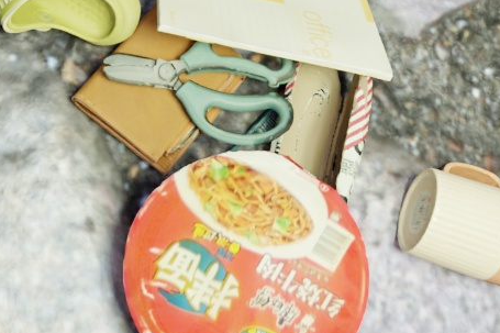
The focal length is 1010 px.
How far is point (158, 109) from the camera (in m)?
0.871
